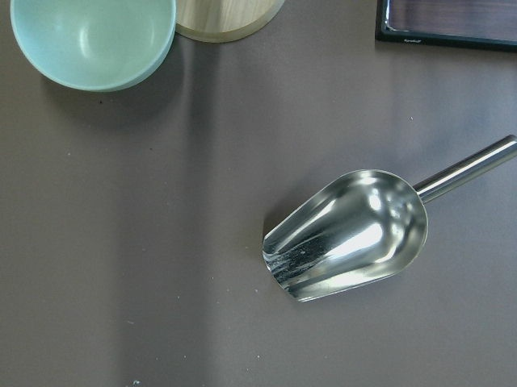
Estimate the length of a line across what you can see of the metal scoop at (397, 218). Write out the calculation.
True span ≈ 8.3 cm
Opposite edges: (381, 170), (411, 261)
Span in the image = √((411 - 381)² + (261 - 170)²) = 96 px
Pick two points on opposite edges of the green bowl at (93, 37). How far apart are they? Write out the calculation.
True span ≈ 12.2 cm
Opposite edges: (18, 45), (170, 45)
Span in the image = 170 - 18 = 152 px
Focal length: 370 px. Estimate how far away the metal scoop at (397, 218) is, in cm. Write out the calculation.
Depth = focal length · true span / span in the image = 370 · 8.3 / 96 = 32.0 cm
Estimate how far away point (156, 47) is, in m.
0.339
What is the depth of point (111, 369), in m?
0.356
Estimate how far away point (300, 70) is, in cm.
36.1
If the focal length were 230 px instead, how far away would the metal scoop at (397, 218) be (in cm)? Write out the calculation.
Depth = focal length · true span / span in the image = 230 · 8.3 / 96 = 19.9 cm
